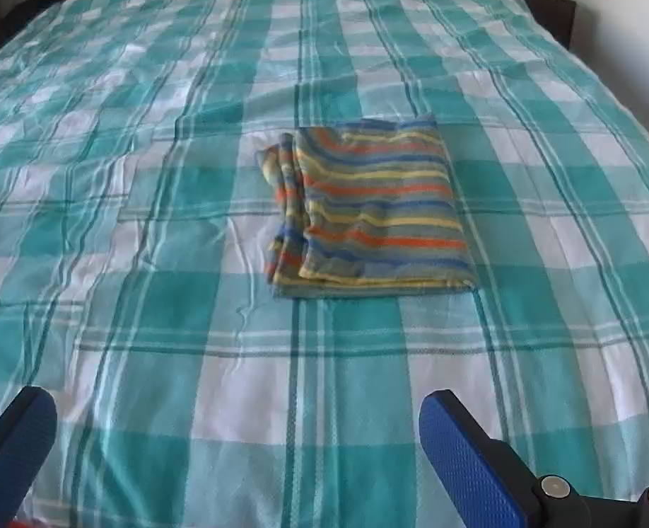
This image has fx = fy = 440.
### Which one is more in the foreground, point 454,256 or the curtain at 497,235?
The camera can't see the curtain from here.

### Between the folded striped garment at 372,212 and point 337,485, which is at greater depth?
It would be the folded striped garment at 372,212.

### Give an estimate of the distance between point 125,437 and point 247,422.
The distance is about 99 millimeters.

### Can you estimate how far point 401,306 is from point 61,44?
That's roughly 1203 millimeters.

